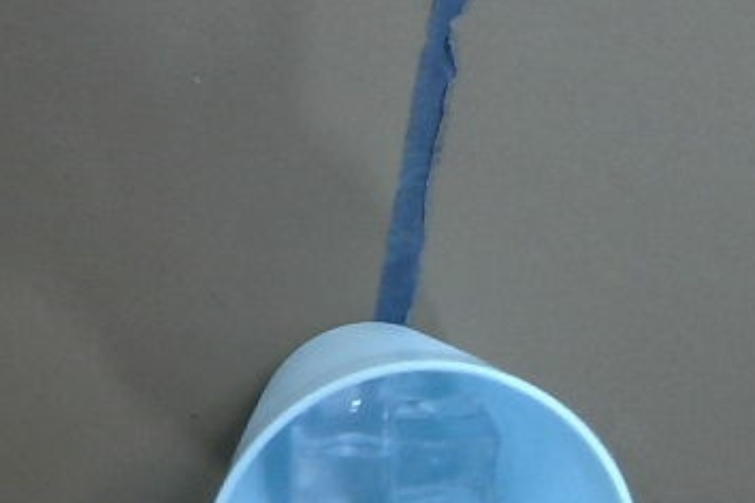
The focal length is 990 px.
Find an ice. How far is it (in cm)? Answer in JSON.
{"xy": [397, 448], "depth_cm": 24.4}
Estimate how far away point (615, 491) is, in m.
0.171
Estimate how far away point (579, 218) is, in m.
0.253
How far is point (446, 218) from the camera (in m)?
0.251
